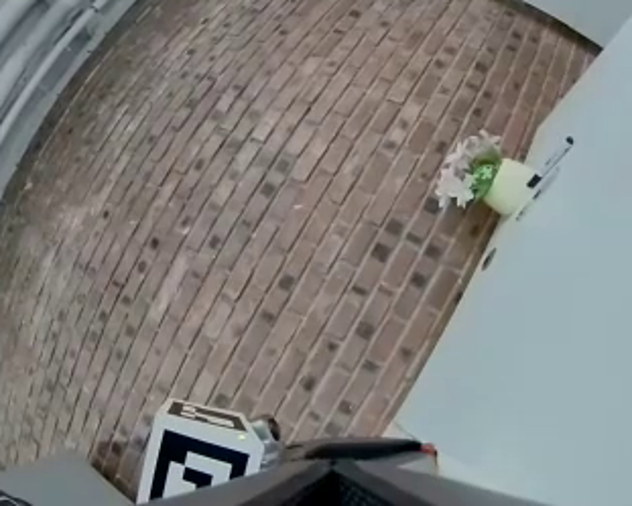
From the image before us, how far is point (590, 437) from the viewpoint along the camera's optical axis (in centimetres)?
14.7

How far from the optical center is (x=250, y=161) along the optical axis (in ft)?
2.85

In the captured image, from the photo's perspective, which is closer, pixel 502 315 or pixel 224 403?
pixel 502 315

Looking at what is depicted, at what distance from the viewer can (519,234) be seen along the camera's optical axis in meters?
0.52

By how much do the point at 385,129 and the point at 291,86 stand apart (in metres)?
0.32

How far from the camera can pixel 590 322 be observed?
22.0 cm

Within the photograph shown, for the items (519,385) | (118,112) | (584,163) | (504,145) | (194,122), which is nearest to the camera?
(519,385)

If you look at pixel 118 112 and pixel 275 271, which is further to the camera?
pixel 118 112

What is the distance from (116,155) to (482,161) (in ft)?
3.60

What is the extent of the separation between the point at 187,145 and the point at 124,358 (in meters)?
0.67

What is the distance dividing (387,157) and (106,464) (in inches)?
49.02

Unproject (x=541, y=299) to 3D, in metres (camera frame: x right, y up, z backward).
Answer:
(0.285, -0.050, -0.330)

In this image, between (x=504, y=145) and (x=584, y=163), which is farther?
(x=504, y=145)

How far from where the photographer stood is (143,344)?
791 millimetres

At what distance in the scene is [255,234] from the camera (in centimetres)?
81.5

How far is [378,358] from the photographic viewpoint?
69.8cm

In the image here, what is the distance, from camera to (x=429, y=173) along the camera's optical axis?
2.594 feet

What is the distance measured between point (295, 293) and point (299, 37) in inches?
33.59

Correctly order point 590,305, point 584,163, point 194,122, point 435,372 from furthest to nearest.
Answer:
point 194,122 → point 435,372 → point 584,163 → point 590,305

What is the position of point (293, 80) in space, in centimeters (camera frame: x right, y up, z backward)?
(-7.1, 53.6, -91.9)

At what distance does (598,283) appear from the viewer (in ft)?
0.77

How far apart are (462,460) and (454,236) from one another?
1.854 ft

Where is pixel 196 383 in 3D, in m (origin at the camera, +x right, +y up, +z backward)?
(-0.326, -0.338, -0.745)
